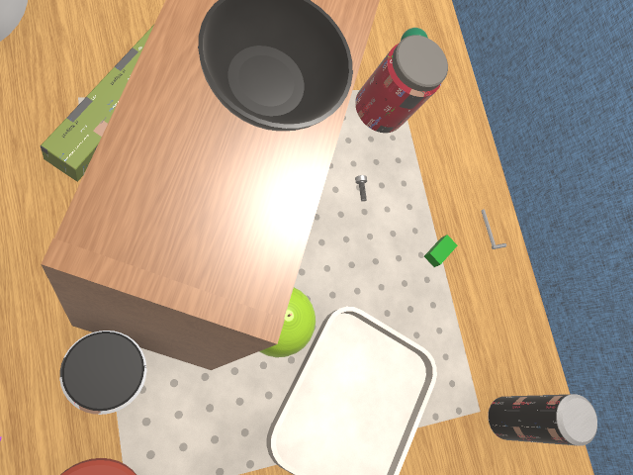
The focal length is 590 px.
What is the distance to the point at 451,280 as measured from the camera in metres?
0.779

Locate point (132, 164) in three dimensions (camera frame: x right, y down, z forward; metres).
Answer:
(-0.122, -0.048, 0.388)

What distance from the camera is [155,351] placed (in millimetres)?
629

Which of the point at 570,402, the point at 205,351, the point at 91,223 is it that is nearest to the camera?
the point at 91,223

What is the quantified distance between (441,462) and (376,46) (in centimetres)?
56.5

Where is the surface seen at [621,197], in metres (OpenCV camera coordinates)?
(0.443, -0.058, 0.855)

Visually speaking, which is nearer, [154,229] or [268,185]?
[154,229]

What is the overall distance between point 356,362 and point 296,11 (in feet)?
1.383

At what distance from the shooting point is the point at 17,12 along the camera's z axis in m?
0.670

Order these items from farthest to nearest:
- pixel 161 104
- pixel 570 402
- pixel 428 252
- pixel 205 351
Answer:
pixel 428 252 > pixel 570 402 > pixel 205 351 > pixel 161 104

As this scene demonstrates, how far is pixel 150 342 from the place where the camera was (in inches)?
22.34

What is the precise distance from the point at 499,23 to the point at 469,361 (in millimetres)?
623

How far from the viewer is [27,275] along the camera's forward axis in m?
0.618

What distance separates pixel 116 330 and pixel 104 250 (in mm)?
204

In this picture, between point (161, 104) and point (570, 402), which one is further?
point (570, 402)

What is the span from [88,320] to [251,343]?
205 millimetres

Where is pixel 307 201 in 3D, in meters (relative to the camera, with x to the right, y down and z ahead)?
(-0.007, -0.026, 0.421)

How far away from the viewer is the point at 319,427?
0.668 m

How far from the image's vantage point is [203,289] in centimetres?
38.1

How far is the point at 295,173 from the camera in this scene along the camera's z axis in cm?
42.4

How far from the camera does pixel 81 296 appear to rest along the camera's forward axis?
423 mm

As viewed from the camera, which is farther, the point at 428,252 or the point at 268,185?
the point at 428,252

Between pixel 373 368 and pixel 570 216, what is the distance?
46.1cm
